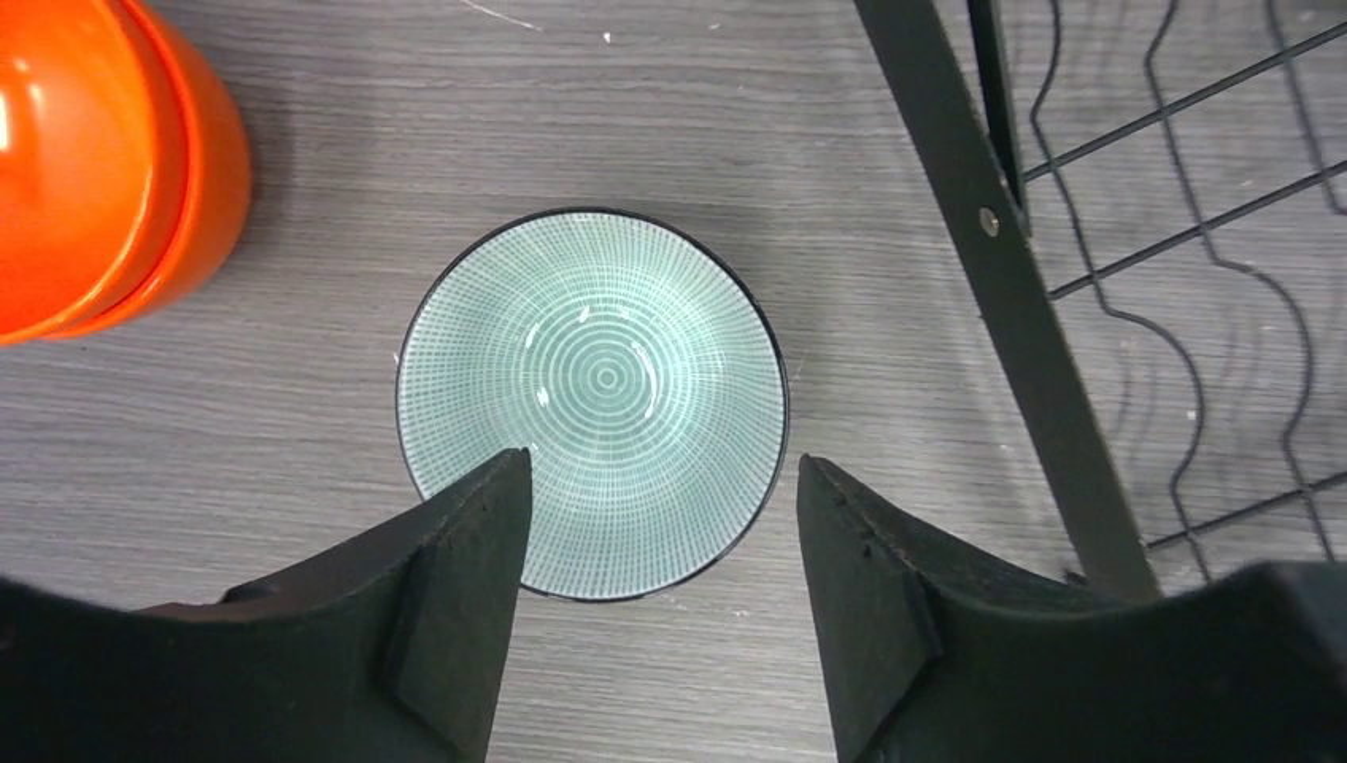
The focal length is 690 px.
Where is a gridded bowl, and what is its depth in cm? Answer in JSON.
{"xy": [591, 356], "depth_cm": 21.8}
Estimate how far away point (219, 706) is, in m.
0.052
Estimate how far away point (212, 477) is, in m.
0.269
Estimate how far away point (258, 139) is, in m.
0.248
